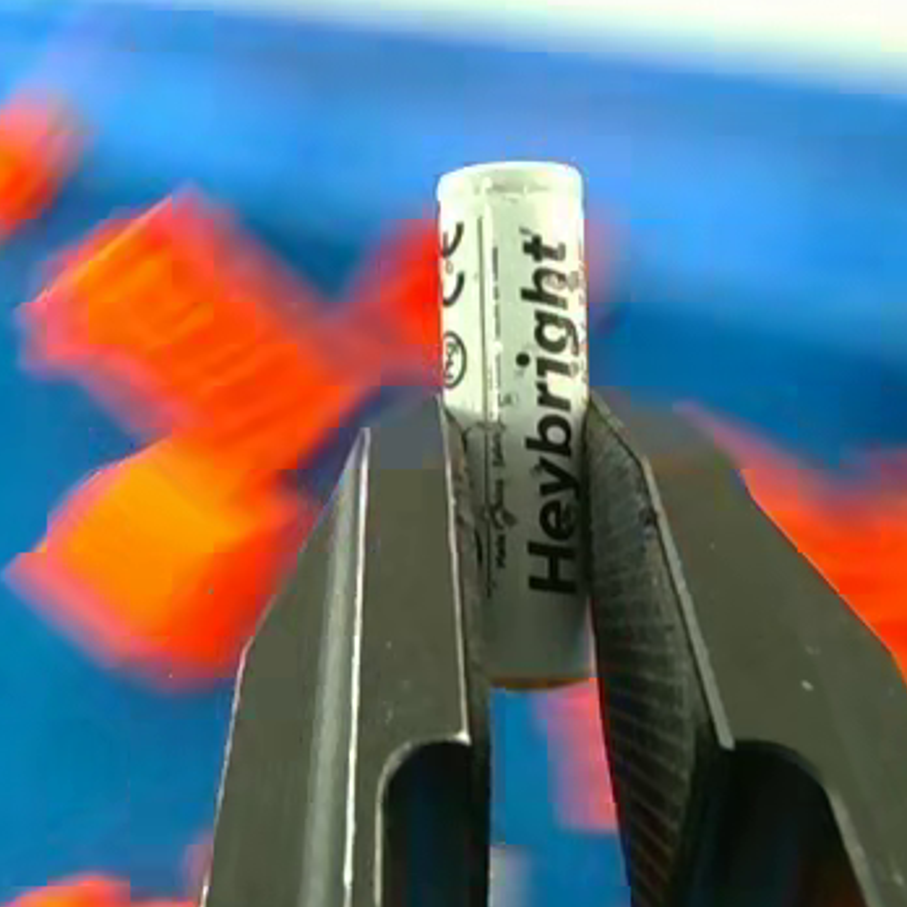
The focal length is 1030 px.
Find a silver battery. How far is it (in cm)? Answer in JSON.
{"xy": [512, 215], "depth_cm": 9.5}
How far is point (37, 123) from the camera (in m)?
0.252
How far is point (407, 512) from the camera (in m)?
0.073
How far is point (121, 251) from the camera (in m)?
0.222
